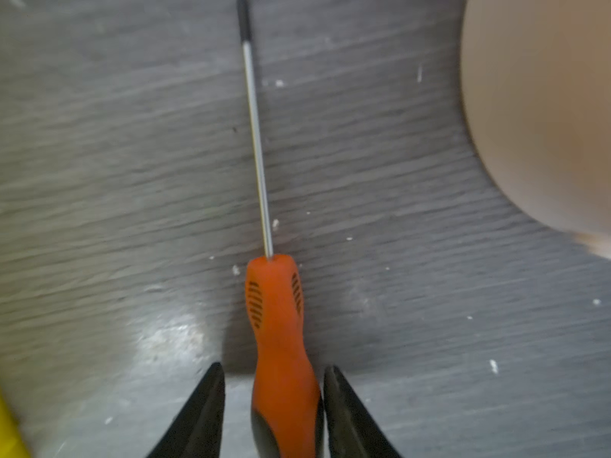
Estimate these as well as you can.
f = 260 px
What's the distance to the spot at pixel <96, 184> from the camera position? 7.6 centimetres
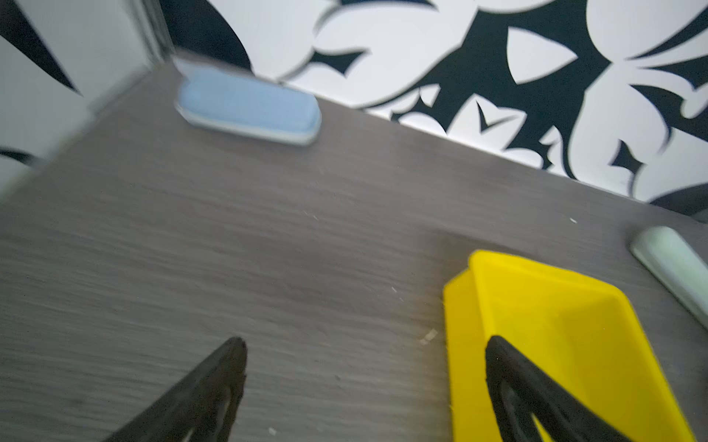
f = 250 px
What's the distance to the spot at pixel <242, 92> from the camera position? 32.1 centimetres
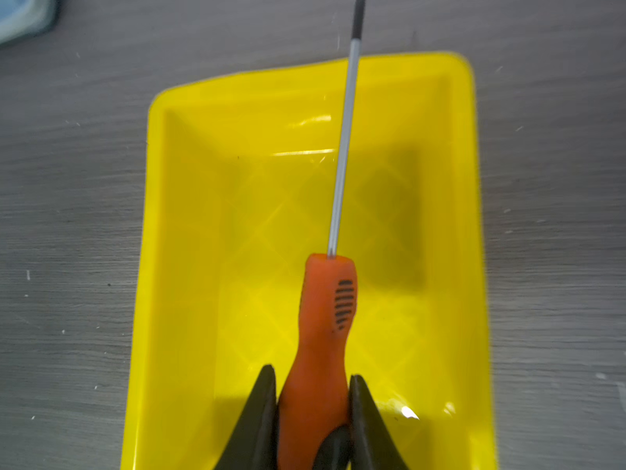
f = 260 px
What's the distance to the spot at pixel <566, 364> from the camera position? 15.6 centimetres
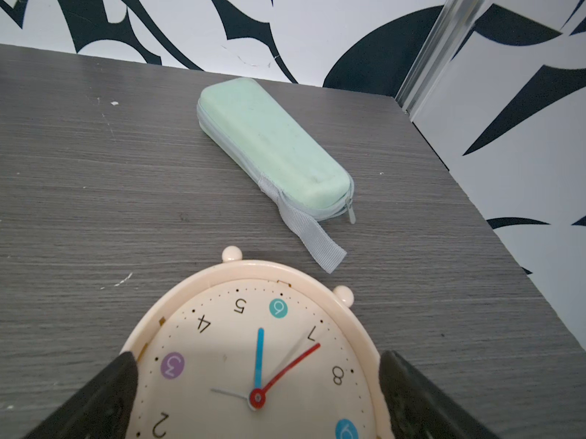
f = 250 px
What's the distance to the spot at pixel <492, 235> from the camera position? 26.6 centimetres
